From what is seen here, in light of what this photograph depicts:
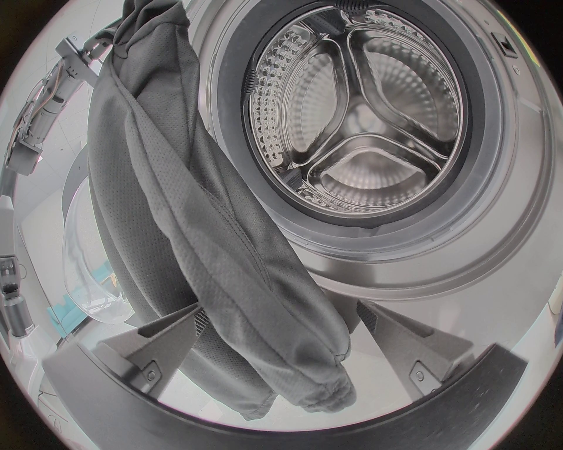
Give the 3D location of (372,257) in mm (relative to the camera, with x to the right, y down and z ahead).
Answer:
(96, 35, 145)

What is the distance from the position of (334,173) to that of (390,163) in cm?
15.9

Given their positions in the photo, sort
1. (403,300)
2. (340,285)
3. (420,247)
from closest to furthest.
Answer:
1. (420,247)
2. (403,300)
3. (340,285)

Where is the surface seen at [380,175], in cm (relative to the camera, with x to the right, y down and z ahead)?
(25.8, -12.8, 34.6)

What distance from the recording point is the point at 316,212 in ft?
0.782

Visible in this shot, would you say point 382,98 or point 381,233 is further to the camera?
point 382,98

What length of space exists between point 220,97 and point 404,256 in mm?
295

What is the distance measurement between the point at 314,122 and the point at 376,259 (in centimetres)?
39.6

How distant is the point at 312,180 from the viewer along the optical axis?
1.557ft

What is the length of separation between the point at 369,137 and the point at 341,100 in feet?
0.368

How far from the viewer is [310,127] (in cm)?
38.7

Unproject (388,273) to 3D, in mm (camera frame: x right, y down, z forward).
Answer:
(117, 54, 143)

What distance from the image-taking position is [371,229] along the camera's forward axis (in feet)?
0.571

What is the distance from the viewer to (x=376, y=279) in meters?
0.155

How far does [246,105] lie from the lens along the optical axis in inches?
8.33

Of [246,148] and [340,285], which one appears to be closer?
[340,285]

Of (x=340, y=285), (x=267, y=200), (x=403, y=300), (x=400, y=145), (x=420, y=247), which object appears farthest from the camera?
(x=400, y=145)

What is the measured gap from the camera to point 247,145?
0.235m

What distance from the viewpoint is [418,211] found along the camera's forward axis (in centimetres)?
13.4

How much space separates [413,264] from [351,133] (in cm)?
33.4

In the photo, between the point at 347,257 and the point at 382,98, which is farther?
the point at 382,98

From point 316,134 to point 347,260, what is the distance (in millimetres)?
369

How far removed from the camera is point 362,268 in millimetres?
162
